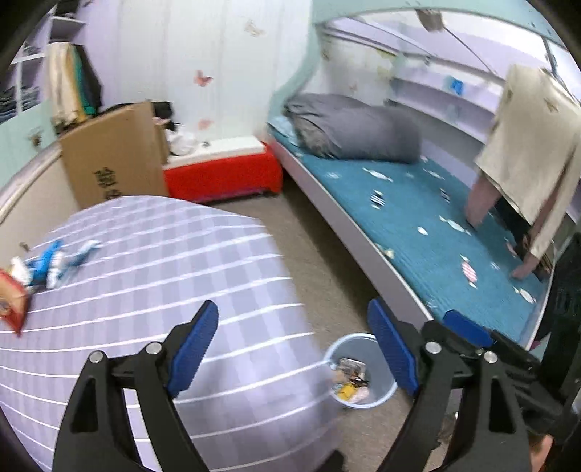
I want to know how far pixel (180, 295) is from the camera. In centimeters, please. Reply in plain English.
Estimated at 21.0cm.
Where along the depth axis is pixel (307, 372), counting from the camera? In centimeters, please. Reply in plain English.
I'd say 17.0cm.
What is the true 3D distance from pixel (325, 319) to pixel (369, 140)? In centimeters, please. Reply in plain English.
My estimate is 102.1cm.
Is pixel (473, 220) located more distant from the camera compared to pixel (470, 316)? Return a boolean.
true
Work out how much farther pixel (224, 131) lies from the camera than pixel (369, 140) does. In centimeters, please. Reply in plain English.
Around 30.8cm, I think.
